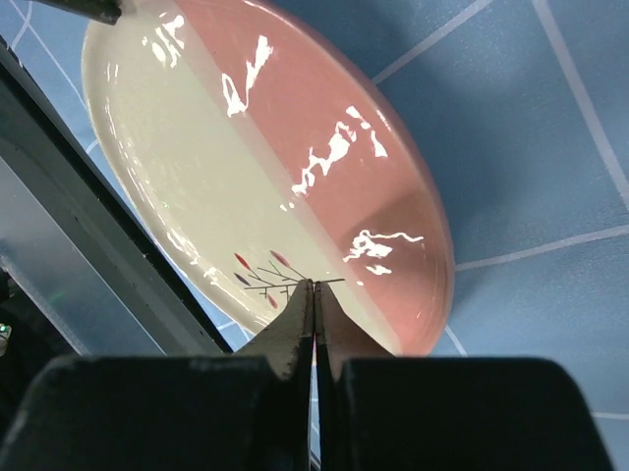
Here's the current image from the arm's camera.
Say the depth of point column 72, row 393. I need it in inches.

approx. 1.3 inches

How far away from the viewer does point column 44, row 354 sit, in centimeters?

approx. 73.7 centimeters

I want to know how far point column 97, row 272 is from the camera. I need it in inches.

approx. 16.4 inches

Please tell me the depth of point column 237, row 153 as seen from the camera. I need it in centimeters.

approx. 18.2 centimeters

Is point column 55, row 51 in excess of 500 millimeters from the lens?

no

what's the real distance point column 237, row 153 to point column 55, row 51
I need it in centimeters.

approx. 16.9 centimeters

